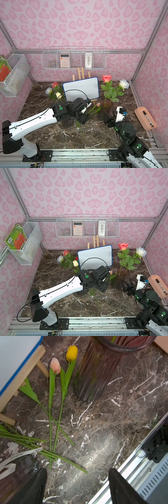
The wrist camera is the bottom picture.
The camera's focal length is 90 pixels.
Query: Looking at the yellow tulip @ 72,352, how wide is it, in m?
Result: 0.034 meters
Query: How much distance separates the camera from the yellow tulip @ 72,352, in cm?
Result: 30.3 centimeters
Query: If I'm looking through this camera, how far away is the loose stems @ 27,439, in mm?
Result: 292 millimeters
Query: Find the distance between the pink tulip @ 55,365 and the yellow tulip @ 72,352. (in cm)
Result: 7.1 centimeters
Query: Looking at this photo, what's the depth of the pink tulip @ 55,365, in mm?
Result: 290 millimeters
